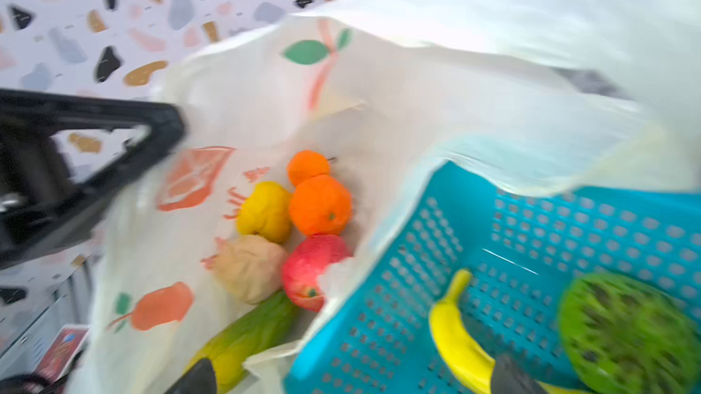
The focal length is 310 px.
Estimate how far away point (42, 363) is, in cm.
40.5
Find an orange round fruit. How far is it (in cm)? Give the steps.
Location: (321, 199)
Edge pixels: (289, 206), (351, 203)
Size in the image = sqrt((351 - 289)^2 + (206 - 203)^2) = 62 px
Physical size ≈ 6.7 cm
Depth = focal length * physical size / size in the image = 310 * 6.7 / 62 = 33.5 cm
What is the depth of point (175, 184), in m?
0.18
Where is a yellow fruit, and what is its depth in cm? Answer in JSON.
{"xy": [262, 218], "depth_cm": 35.1}
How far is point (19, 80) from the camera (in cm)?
40.6
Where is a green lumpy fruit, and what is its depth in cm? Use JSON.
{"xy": [617, 314], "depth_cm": 17.7}
